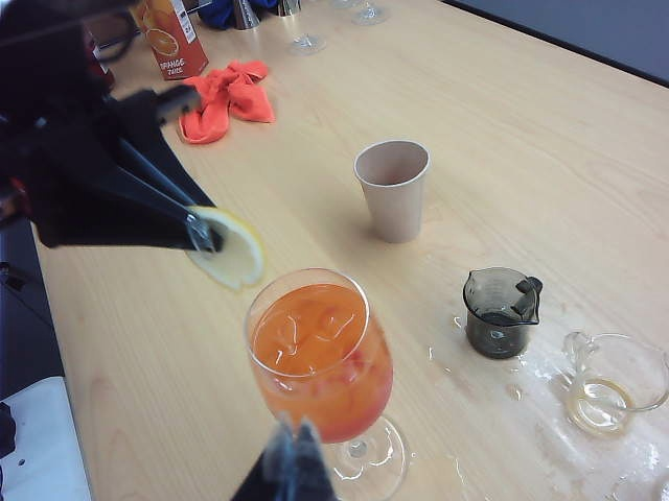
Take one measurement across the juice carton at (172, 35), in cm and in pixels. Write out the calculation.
Physical span ~ 8.1 cm
Edges: (150, 46), (193, 27)
Span in the image = sqrt((193 - 150)**2 + (46 - 27)**2) = 47 px
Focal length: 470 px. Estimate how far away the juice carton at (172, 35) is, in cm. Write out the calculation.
Depth = focal length * physical span / span in the image = 470 * 8.1 / 47 = 81.0 cm
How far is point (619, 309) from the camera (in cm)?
43.0
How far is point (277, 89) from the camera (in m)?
0.796
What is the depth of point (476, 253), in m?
0.499
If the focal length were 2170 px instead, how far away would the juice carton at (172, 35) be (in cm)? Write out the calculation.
Depth = focal length * physical span / span in the image = 2170 * 8.1 / 47 = 374.0 cm
